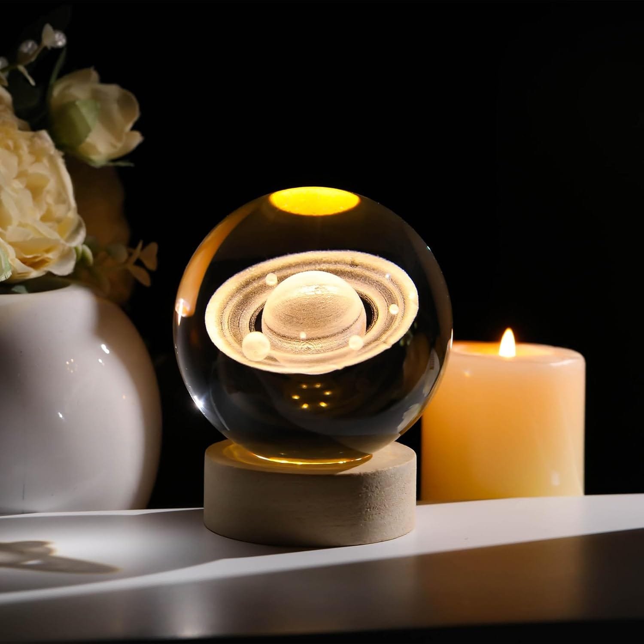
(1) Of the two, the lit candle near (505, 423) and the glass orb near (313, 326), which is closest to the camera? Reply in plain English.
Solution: Going with the glass orb.
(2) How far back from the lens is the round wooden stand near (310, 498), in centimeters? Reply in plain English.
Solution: About 37.1 centimetres from the camera.
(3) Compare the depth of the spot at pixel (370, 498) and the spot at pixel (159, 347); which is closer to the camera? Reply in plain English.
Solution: That would be the spot at pixel (370, 498).
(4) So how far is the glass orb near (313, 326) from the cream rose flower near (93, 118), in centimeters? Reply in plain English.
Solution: Straight line: 11.6 centimetres.
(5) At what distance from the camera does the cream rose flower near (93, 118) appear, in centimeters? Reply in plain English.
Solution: I'd say 42.4 centimetres.
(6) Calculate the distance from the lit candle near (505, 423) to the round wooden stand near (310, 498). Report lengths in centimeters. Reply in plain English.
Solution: Straight line: 9.1 centimetres.
